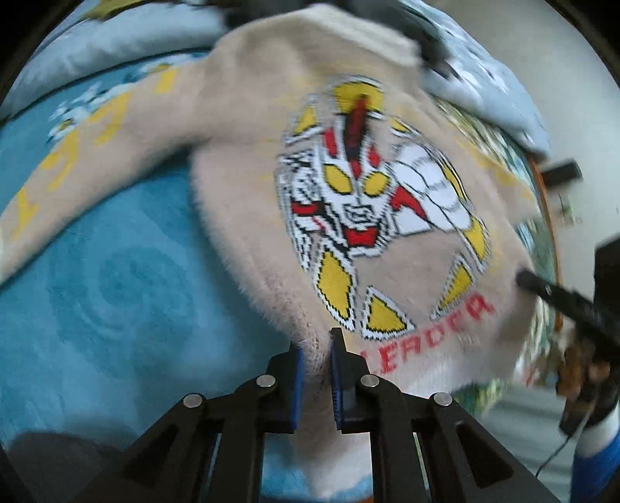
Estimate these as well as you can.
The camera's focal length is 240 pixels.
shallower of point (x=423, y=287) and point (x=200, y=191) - point (x=200, y=191)
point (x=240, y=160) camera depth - 151 millimeters
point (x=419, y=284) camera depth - 165 millimeters
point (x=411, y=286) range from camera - 163 millimeters
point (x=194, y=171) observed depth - 142 millimeters
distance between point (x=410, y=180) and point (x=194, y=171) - 172 millimeters
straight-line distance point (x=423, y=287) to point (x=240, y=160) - 163 millimeters
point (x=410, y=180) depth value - 184 millimeters
